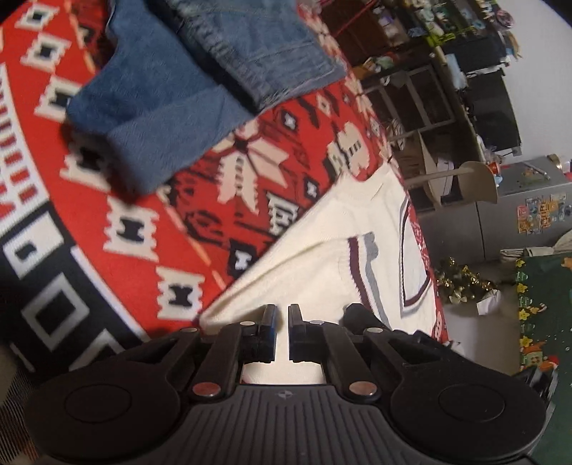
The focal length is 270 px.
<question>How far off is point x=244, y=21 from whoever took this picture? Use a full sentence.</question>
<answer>In camera coordinates, point x=244, y=21 has a depth of 15.8 centimetres.</answer>
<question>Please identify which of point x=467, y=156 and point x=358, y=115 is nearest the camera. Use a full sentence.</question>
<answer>Point x=467, y=156 and point x=358, y=115 differ in depth, and the closer of them is point x=358, y=115.</answer>
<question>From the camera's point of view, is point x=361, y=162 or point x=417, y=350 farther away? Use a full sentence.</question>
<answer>Ranking point x=417, y=350 and point x=361, y=162 by depth, the farther comes out as point x=361, y=162.</answer>
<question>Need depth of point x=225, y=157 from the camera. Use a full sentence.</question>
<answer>Point x=225, y=157 has a depth from the camera of 17.2 centimetres.</answer>
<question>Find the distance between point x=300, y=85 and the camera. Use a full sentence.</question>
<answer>In this image, the depth of point x=300, y=85 is roughly 20.8 centimetres.</answer>
